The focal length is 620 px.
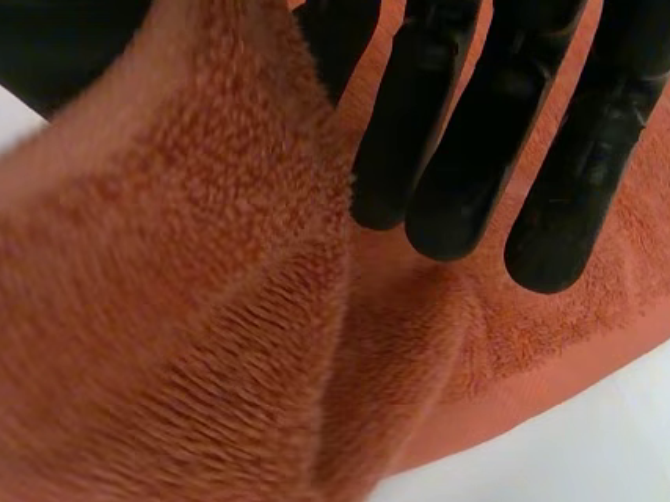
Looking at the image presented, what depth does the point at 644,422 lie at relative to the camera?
23.3 cm

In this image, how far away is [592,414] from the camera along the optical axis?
0.223 meters

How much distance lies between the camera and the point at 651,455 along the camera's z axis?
23.1 centimetres

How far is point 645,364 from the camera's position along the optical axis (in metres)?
0.242

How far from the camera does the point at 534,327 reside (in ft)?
0.724

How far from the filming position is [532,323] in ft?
0.726
